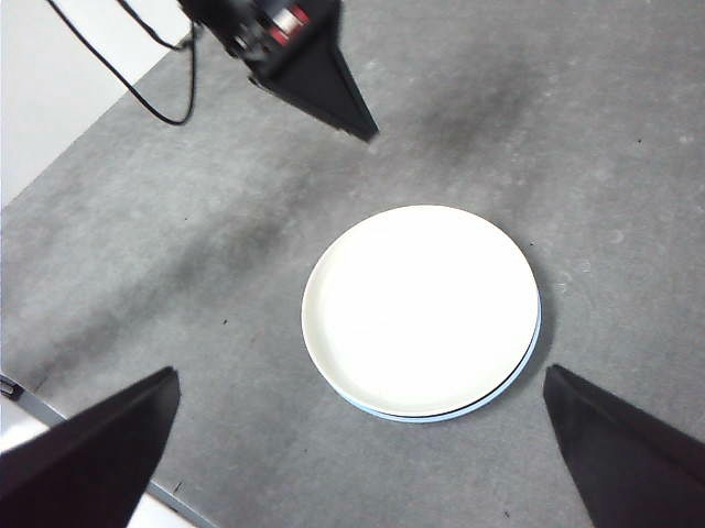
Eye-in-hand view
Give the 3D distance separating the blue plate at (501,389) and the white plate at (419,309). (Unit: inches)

4.1 inches.

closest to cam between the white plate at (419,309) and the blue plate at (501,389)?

The blue plate.

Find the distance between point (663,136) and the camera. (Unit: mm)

498 millimetres.

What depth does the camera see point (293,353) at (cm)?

46.6 centimetres.

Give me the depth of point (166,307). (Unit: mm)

541 millimetres.

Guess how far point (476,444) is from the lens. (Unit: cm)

37.8 centimetres.

